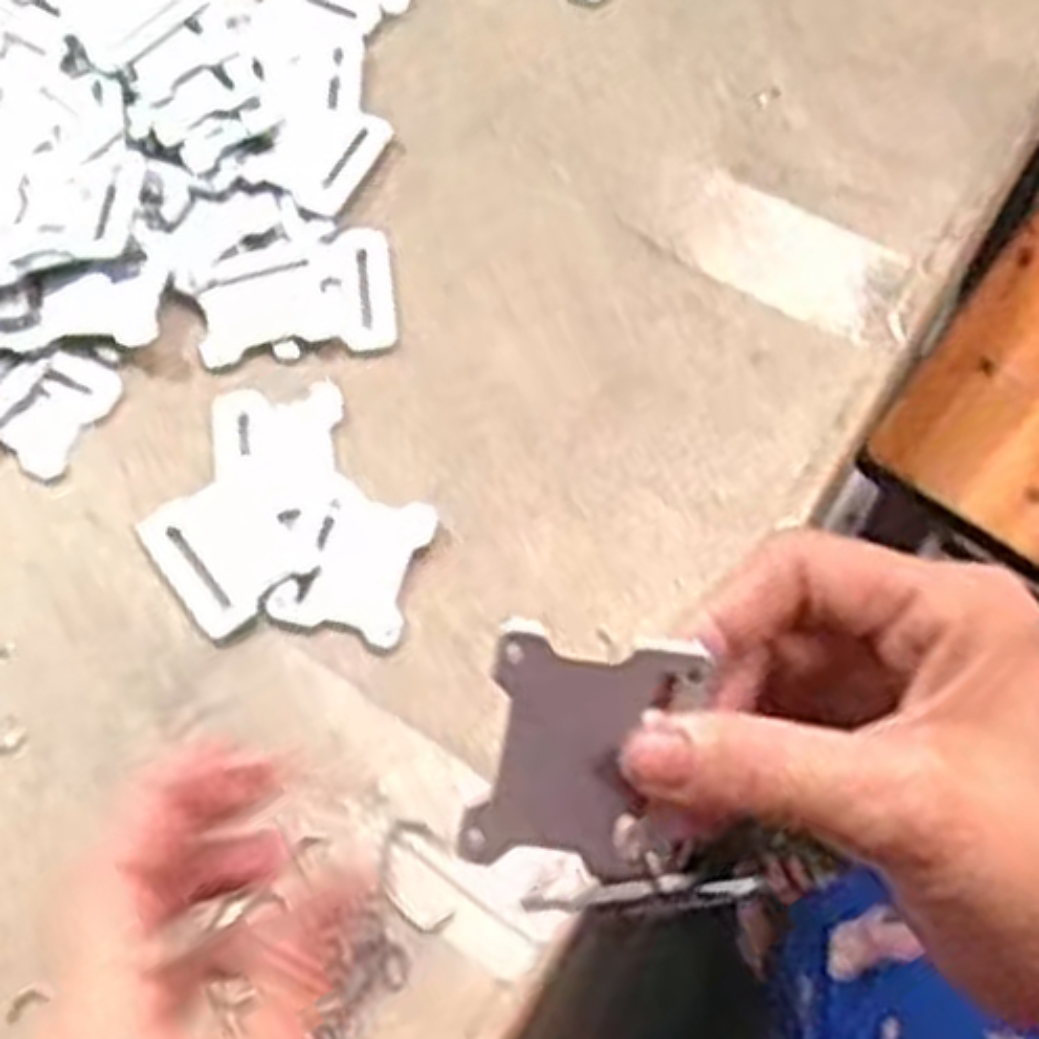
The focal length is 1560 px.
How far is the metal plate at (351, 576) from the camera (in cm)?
51.5
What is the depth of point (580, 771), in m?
0.309
